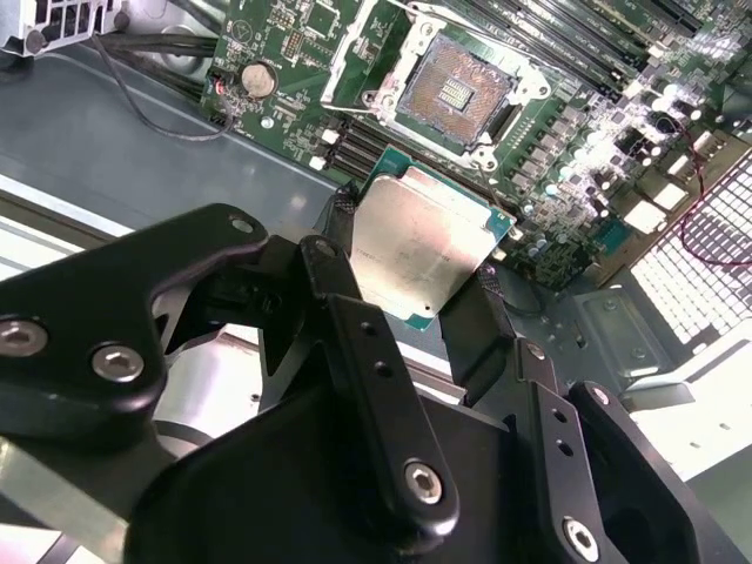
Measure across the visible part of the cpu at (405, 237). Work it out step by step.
Real span ~ 4.3 cm
Edges: (355, 207), (469, 276)
Span in pixels = sqrt((469 - 355)**2 + (276 - 207)**2) = 133 px
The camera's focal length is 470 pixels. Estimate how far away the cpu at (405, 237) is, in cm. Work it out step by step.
Distance = focal length * real span / span in pixels = 470 * 4.3 / 133 = 15.2 cm
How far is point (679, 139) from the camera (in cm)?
30.1
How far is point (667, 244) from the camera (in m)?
0.30
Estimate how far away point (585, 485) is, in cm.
7.8
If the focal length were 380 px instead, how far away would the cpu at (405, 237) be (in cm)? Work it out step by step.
Distance = focal length * real span / span in pixels = 380 * 4.3 / 133 = 12.3 cm
